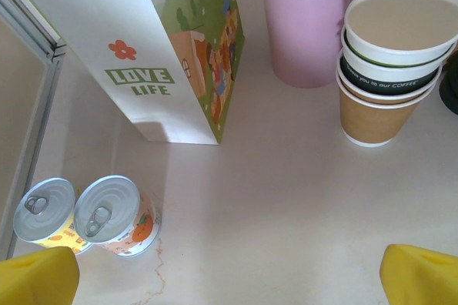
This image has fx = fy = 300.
Question: left or right: which way does the small tin at (116, 218) go to reach the small round container at (42, 222)?
Answer: left

Question: Moving the gripper 10 cm ahead, are its fingertips left short of the small round container at (42, 222)? Reply YES or NO.
Answer: YES.

